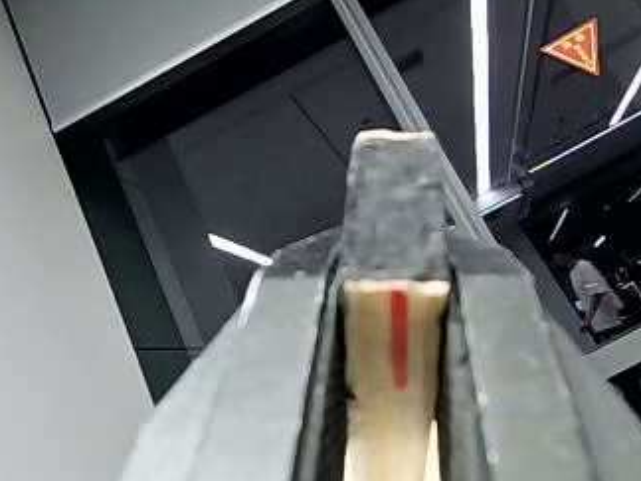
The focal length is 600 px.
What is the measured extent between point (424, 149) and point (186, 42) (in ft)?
6.01

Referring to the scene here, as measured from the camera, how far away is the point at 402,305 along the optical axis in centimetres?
7.5

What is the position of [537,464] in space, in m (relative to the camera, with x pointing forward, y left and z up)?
(0.050, -0.018, -0.019)

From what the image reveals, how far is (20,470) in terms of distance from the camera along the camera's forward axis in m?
1.25

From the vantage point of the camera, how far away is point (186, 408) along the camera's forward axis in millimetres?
64

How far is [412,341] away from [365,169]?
0.101ft

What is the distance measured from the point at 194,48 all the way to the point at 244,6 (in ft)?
0.62

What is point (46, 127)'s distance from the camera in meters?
1.91

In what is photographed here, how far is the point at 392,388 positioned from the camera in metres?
0.09

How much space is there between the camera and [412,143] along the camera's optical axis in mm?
102

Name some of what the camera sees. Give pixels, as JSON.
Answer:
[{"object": "orange triangular sign", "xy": [584, 48]}]

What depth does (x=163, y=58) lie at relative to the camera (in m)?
1.81

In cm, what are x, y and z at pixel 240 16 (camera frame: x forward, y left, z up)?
(175.4, 23.1, 65.3)

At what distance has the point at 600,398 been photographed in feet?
0.19

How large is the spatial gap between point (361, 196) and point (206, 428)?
0.133 feet
